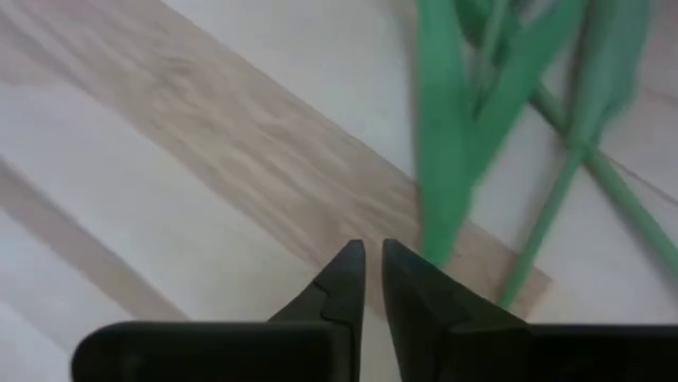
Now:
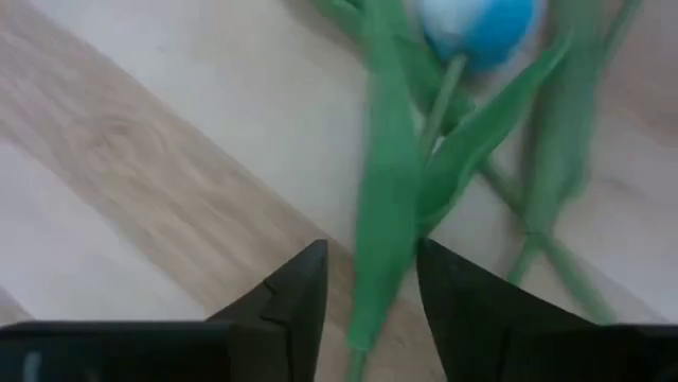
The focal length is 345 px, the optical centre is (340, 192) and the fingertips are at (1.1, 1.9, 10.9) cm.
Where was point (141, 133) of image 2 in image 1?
[202, 73]
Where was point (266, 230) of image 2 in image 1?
[326, 159]
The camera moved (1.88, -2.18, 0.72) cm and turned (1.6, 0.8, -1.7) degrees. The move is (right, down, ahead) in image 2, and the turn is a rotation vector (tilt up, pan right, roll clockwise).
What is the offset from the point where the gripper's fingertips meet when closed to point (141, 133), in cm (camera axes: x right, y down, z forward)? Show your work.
Same point in image 1: (202, 73)
Lens distortion: small
Corrected for the turn = (202, 73) rotated by (-1.6, -0.8, 1.7) degrees = (201, 79)
Parallax in x = 201 − 141 = 60 px
Pixels from centre = 201 − 340 = -139 px
Depth = (focal length × move right − pixels from centre × move ahead) / parallax = (345 × 1.88 − (-139) × 0.72) / 60 = (648.6 − (-100.08)) / 60 = 748.68 / 60 = 12.5 cm
Right of the camera = (x − centre x) × depth / focal length = (141 − 340) × 12.5 / 345 = -7.2 cm
Down from the camera = (y − centre y) × depth / focal length = (133 − 192) × 12.5 / 345 = -2.1 cm
From the fingertips = (right, down, depth) − fingertips = (-7.2, -2.1, 12.5) − (1.1, 1.9, 10.9) = (-8.3, -4.0, 1.6) cm
Would the fingertips close on that exact spot? no
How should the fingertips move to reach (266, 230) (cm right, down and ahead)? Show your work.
Same point in image 1: (326, 159)
Lens distortion: small
Corrected for the turn = (326, 159) rotated by (-1.6, -0.8, 1.7) degrees = (322, 168)
Parallax in y = 168 − 230 = -62 px
Pixels from centre = 168 − 192 = -24 px
Depth = (focal length × move down − pixels from centre × move ahead) / parallax = (345 × (-2.18) − (-24) × 0.72) / (-62) = (-752.1 − (-17.28)) / (-62) = -734.82 / (-62) = 11.9 cm
Right of the camera = (x − centre x) × depth / focal length = (266 − 340) × 11.9 / 345 = -2.6 cm
Down from the camera = (y − centre y) × depth / focal length = (230 − 192) × 11.9 / 345 = 1.3 cm
From the fingertips = (right, down, depth) − fingertips = (-2.6, 1.3, 11.9) − (1.1, 1.9, 10.9) = (-3.7, -0.6, 1.0) cm
Would the fingertips close on that exact spot? maybe
